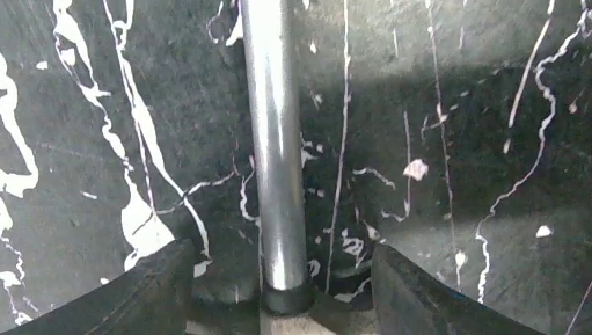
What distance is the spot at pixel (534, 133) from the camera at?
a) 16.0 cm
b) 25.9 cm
a) 16.0 cm

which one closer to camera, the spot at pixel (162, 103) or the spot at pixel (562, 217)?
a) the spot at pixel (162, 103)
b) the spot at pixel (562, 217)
a) the spot at pixel (162, 103)

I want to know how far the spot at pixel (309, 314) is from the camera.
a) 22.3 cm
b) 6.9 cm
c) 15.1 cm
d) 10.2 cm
c) 15.1 cm

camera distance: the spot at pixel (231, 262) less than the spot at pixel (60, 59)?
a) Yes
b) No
b) No

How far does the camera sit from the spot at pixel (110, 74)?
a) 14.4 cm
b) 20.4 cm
a) 14.4 cm

